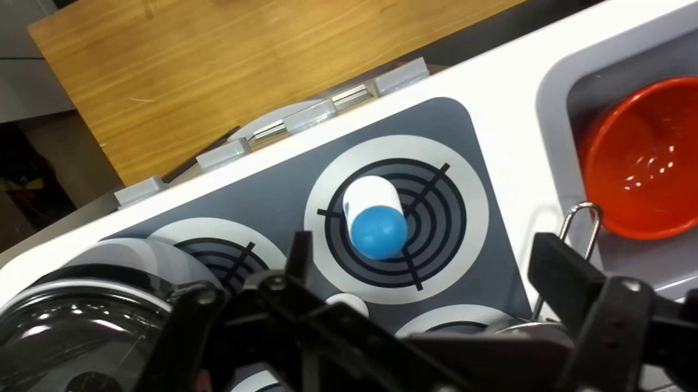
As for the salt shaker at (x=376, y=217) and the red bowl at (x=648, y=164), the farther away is the red bowl.
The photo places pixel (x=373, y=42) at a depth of 69.7 cm.
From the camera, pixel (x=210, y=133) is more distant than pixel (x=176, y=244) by 49.4 cm.
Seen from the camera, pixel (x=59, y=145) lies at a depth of 91.4 cm.
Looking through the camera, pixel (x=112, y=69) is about 71.2 cm away.
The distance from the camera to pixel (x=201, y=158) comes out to 29.6 cm.
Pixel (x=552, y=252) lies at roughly 14.3 cm from the camera.
